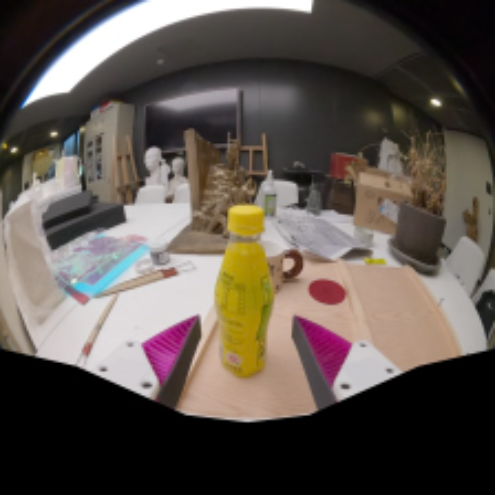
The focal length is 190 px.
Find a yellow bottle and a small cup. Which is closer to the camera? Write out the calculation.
Yellow bottle: at (244, 290), depth ~ 16.6 cm
Small cup: at (277, 266), depth ~ 38.4 cm
Comparison: 16.6 < 38.4
Closer: yellow bottle
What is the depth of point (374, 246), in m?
0.642
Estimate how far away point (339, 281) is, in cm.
44.1
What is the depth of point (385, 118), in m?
1.746
